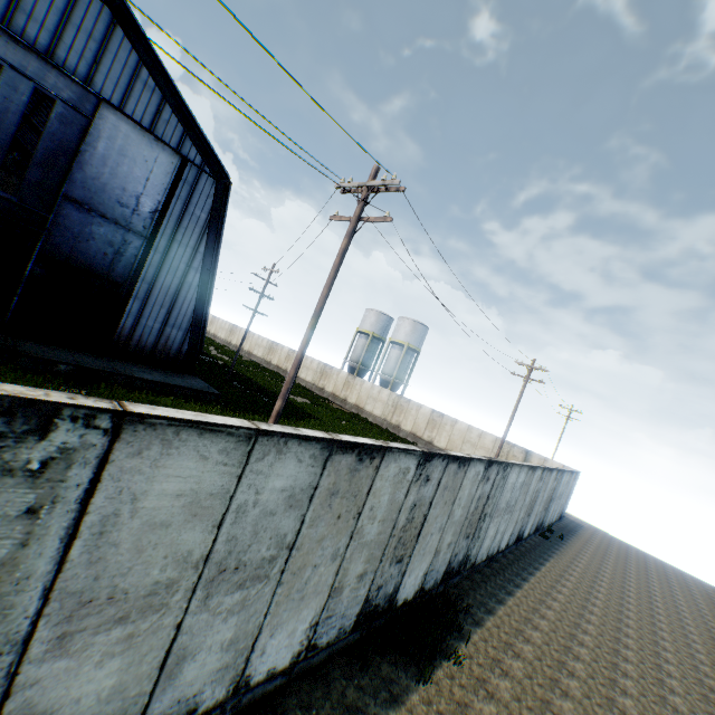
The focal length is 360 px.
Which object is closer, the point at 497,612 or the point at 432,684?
the point at 432,684

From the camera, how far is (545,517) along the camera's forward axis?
748 inches

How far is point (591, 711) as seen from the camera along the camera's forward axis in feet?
24.0

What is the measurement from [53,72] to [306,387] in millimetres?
33088

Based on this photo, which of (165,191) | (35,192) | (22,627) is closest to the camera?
(22,627)

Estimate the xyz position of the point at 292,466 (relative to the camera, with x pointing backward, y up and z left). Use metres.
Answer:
(-4.02, -1.23, 0.74)

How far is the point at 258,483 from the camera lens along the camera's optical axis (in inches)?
147

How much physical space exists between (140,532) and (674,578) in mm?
31083

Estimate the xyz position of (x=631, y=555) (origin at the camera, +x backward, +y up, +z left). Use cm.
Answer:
(-2350, -1304, -1803)

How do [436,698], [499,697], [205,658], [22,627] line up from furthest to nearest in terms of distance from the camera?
1. [499,697]
2. [436,698]
3. [205,658]
4. [22,627]

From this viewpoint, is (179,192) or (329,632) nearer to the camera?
(329,632)

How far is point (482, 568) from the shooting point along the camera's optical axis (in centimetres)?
1214

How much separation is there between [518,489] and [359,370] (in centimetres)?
3565

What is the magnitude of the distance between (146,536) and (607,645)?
44.0 feet

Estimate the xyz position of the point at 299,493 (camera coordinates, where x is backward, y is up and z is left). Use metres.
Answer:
(-4.24, -1.61, 0.68)

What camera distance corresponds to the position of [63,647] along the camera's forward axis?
2748mm

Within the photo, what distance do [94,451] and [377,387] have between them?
34703 mm

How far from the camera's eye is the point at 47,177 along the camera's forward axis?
1448 cm

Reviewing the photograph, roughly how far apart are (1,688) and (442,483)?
21.2 feet

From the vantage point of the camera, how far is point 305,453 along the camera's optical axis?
4.12 meters

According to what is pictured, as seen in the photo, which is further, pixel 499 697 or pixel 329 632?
pixel 499 697

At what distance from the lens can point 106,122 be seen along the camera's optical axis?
15445 mm

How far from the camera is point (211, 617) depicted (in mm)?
3768
